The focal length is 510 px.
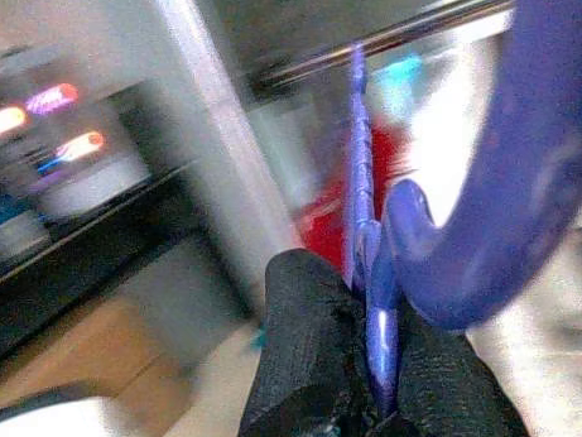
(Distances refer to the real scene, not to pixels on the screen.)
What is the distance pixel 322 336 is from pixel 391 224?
17 mm

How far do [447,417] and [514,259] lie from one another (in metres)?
0.02

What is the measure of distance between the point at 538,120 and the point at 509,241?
0.51 inches

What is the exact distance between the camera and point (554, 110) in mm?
51

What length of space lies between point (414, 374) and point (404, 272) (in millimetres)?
14

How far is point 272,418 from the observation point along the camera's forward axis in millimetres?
60

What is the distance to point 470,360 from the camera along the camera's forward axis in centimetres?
6.4

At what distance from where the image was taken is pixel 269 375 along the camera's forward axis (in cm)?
6.5

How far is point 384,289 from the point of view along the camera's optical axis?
0.07 m

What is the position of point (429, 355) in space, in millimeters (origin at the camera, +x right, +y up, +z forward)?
(18, -18, 64)

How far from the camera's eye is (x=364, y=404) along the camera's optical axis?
2.42 inches

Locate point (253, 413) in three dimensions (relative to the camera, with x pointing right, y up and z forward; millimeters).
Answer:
(-5, -24, 62)

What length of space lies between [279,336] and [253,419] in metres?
0.01

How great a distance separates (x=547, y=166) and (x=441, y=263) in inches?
0.65

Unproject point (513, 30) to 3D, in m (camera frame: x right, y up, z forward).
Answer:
(0.023, 0.020, 0.053)

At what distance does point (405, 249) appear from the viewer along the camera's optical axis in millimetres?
62

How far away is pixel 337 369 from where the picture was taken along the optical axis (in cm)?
6.2

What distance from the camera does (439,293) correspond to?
0.06 metres
